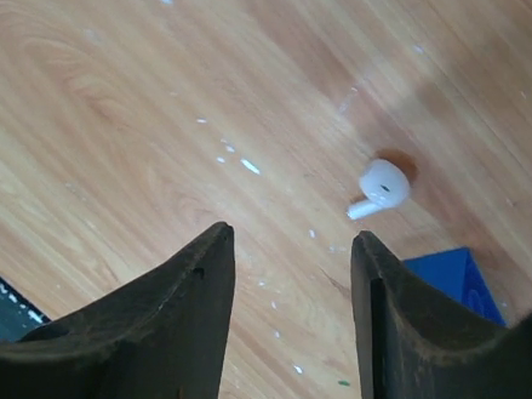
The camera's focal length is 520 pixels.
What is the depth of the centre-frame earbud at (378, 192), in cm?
18.8
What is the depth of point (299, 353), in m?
0.268
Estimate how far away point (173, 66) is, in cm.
19.7
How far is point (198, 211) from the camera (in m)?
0.235
